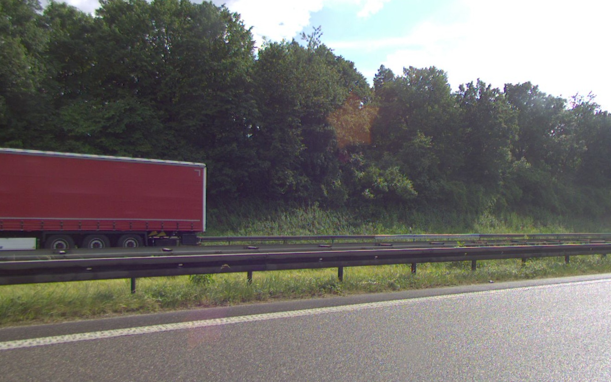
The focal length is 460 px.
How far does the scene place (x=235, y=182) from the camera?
21.5 m

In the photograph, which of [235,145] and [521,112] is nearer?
[235,145]

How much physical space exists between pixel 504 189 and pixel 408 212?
17233mm

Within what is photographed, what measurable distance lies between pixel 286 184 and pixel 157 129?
12217 millimetres

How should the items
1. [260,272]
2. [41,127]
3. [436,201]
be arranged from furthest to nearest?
1. [436,201]
2. [41,127]
3. [260,272]

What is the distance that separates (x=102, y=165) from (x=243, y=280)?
1319cm

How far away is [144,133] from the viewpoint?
33.6 m

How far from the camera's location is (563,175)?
65.6 metres

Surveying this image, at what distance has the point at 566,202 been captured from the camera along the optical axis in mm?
61795

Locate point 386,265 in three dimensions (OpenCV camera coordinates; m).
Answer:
(1.82, 1.59, 10.20)

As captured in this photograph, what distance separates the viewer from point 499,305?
7.19m

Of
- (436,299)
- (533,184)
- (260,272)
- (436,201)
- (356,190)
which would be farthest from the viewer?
(533,184)

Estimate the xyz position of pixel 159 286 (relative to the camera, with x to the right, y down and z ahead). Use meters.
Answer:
(-2.35, 1.47, 7.27)

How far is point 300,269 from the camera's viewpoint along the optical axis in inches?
376

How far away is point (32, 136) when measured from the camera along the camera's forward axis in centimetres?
3066

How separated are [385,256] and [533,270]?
4.45 metres

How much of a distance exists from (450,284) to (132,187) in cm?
1436

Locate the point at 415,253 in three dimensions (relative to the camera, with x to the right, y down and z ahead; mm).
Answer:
(2341, 1295, 9772)

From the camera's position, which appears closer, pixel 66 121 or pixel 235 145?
pixel 66 121

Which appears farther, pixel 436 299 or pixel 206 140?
pixel 206 140

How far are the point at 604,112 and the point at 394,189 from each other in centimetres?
4244

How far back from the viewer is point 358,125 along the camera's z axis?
4935 cm

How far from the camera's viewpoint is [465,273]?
33.5 feet
